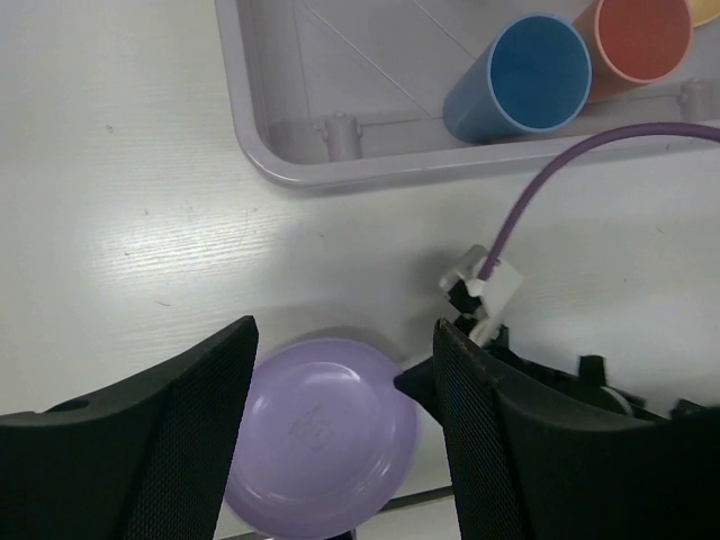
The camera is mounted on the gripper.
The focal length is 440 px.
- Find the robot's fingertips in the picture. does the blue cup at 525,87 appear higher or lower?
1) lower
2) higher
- 2
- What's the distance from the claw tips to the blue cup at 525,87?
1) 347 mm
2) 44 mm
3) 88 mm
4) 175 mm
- 1
